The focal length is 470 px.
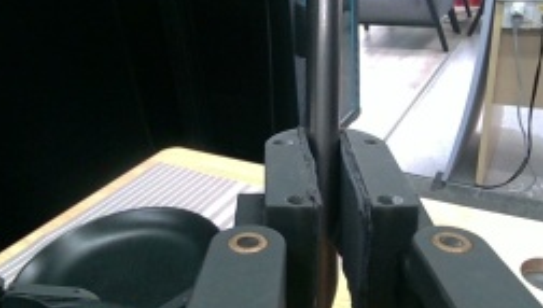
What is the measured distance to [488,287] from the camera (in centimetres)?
6.1

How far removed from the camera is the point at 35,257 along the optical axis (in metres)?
0.489

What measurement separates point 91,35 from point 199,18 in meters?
0.359

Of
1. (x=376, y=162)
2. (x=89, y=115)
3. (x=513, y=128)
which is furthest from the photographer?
(x=513, y=128)

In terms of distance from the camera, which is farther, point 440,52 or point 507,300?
point 440,52

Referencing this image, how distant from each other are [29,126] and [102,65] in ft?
0.955

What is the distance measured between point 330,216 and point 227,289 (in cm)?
4.2

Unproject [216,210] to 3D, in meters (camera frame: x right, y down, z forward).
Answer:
(-0.068, 0.069, 0.588)

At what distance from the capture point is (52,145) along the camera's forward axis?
1347 millimetres

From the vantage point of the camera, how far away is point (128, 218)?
0.543 m

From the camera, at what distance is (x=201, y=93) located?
170.8 cm

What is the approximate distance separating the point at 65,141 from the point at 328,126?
1423 millimetres

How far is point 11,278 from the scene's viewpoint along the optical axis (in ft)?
1.665

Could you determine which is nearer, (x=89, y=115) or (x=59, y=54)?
(x=59, y=54)

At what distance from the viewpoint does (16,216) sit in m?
1.287

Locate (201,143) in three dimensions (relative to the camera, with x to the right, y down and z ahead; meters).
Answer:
(-0.262, -0.042, 1.772)

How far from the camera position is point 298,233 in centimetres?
7.8
